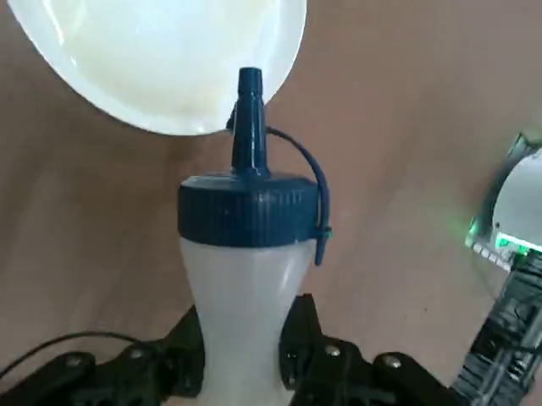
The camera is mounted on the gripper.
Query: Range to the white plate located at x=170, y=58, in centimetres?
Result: 22.2 centimetres
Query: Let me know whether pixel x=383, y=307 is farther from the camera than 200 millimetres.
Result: yes
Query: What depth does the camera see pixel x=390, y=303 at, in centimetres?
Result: 47.1 centimetres
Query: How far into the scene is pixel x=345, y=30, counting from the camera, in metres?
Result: 0.291 metres
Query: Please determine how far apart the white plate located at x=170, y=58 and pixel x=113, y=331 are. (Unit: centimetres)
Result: 21.7 centimetres
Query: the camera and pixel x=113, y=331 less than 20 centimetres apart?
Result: no
